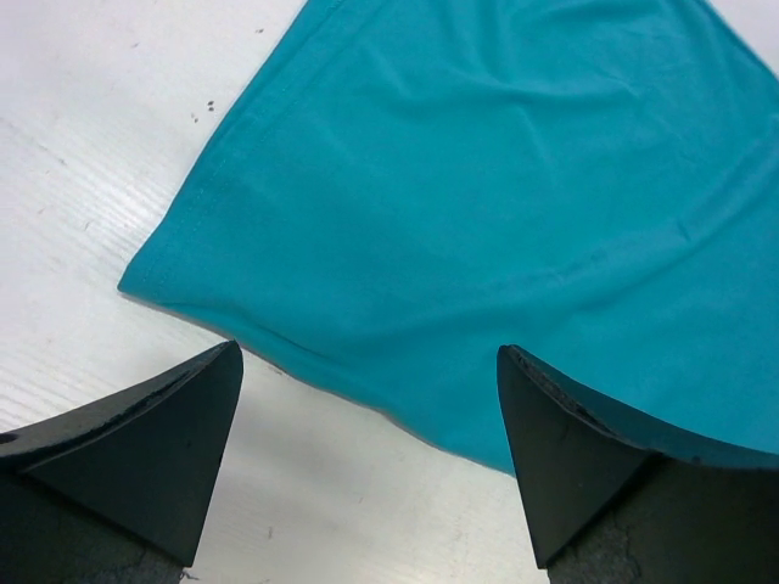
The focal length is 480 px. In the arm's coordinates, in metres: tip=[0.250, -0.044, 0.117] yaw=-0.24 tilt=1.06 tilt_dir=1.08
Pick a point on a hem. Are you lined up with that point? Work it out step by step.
Hem: pixel (317, 353)
Spot straight below the gripper: (296, 352)
Gap right in the picture ≈ 0.011 m
Gap up in the picture ≈ 0.001 m
Picture right, in the arm's axes = (cos(yaw), sin(yaw)) = (cos(-0.24), sin(-0.24)) = (0.971, -0.238)
Picture up, in the arm's axes = (-sin(yaw), cos(yaw)) = (0.238, 0.971)
Move = gap right × picture right + gap up × picture up = 0.011 × (0.971, -0.238) + 0.001 × (0.238, 0.971) = (0.011, -0.002) m
New position = tip + move = (0.250, -0.044) + (0.011, -0.002) = (0.261, -0.046) m
Length of the move = √(0.011² + (-0.002)²) = 0.011 m
Lined up (within 0.02 m)? 0.011 < 0.02, so yes
